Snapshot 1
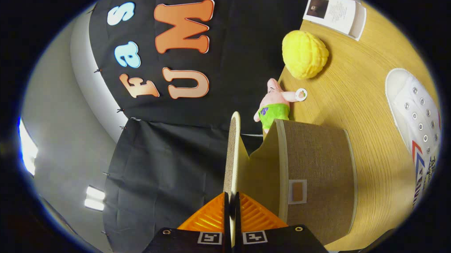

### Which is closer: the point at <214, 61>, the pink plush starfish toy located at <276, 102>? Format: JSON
{"answer": "pink plush starfish toy located at <276, 102>"}

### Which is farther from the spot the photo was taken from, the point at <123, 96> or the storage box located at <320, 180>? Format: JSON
{"answer": "point at <123, 96>"}

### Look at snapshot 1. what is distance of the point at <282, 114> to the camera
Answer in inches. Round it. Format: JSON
{"answer_in": 19}

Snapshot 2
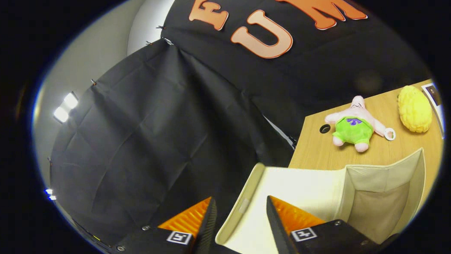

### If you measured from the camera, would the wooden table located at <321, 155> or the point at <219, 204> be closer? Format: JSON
{"answer": "wooden table located at <321, 155>"}

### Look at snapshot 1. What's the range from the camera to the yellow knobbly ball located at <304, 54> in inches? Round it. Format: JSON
{"answer_in": 11}

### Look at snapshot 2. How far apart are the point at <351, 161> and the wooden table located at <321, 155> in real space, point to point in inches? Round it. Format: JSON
{"answer_in": 6}

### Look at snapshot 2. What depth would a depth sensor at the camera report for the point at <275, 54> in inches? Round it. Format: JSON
{"answer_in": 26}

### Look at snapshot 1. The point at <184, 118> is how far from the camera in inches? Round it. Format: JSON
{"answer_in": 52}

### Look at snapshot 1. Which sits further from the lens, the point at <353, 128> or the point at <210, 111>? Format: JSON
{"answer": "point at <210, 111>"}

